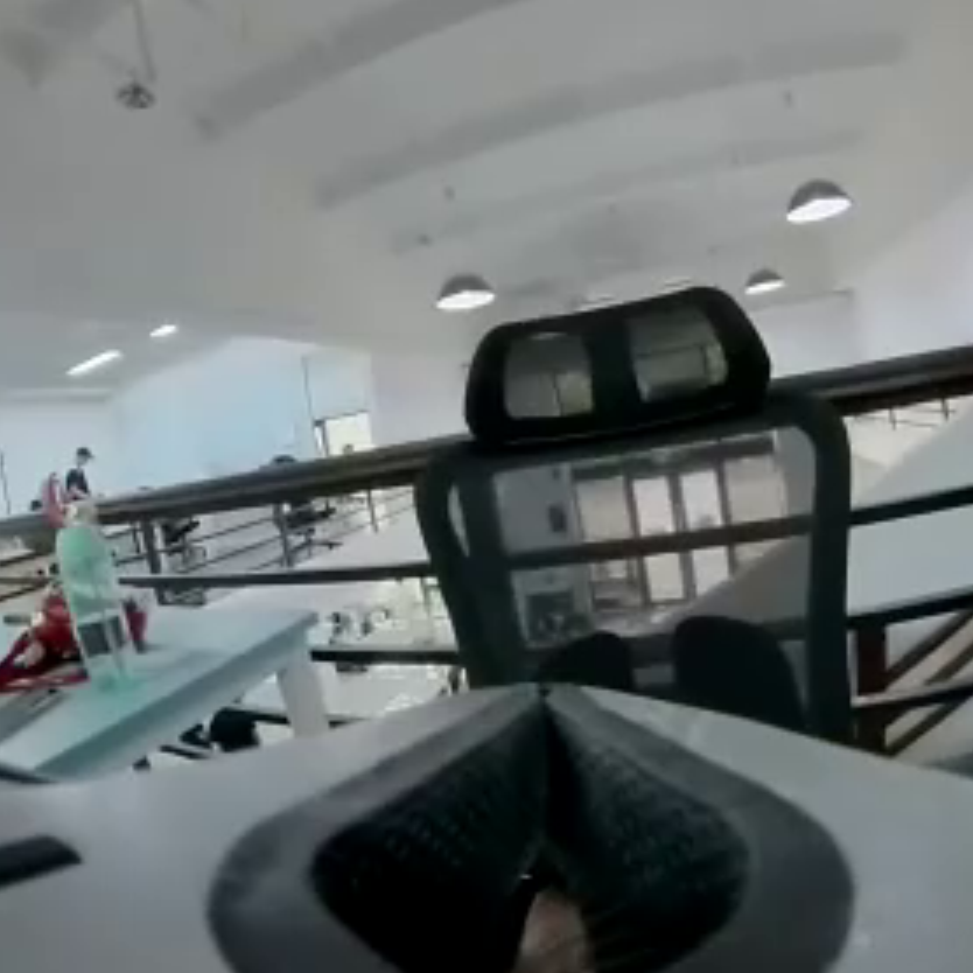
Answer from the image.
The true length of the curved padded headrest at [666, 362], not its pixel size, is 34.6 centimeters.
